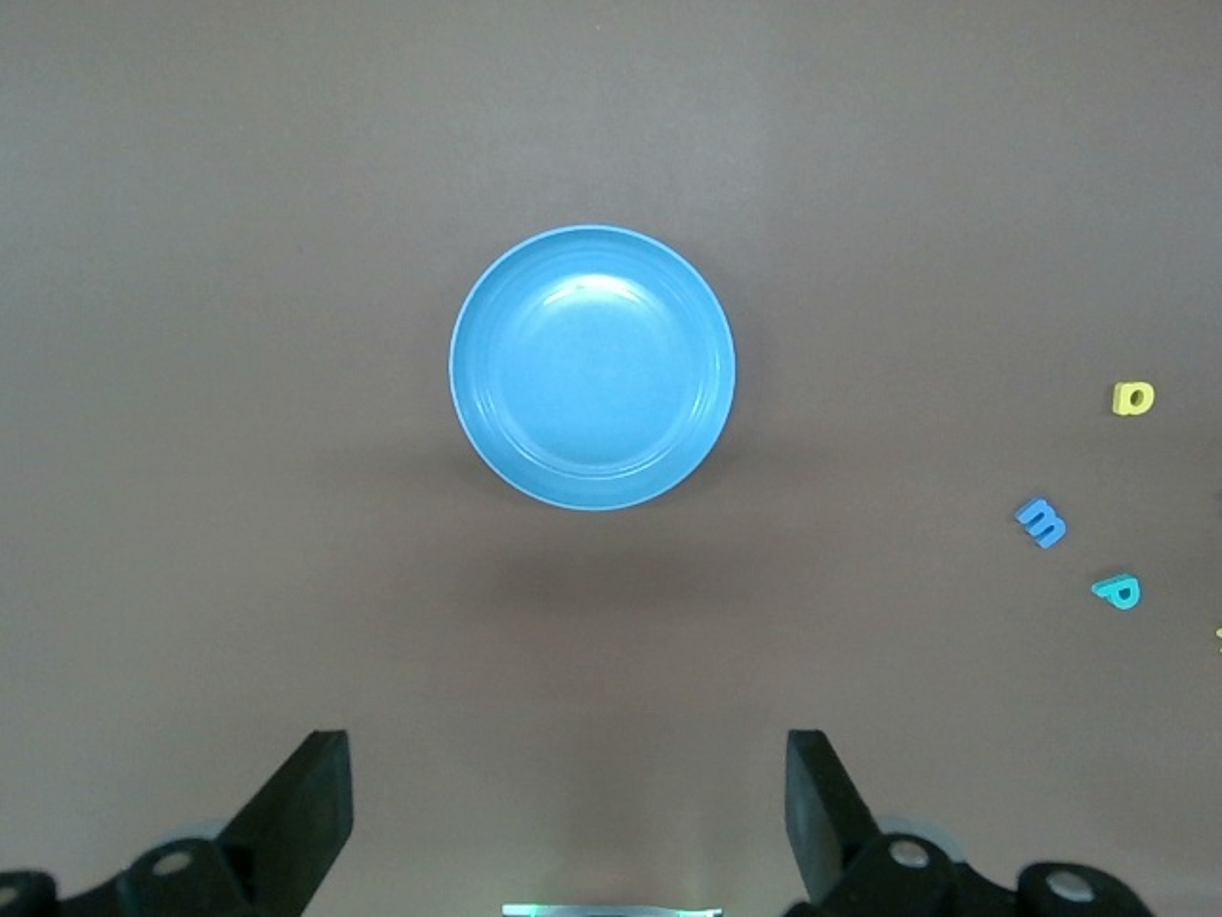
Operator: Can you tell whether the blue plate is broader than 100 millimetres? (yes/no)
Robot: yes
